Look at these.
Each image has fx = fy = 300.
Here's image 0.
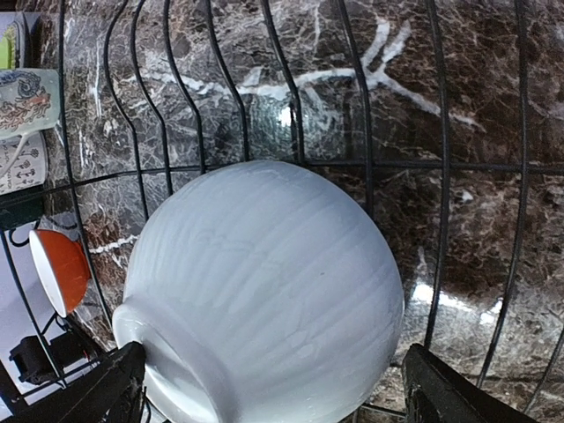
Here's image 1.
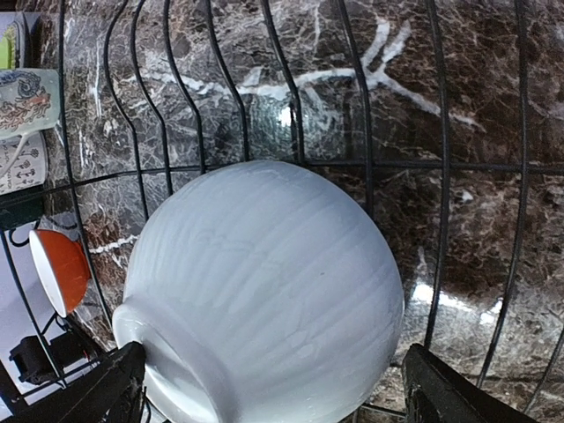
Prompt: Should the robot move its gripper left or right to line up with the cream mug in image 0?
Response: left

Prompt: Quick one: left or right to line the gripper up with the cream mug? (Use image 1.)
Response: left

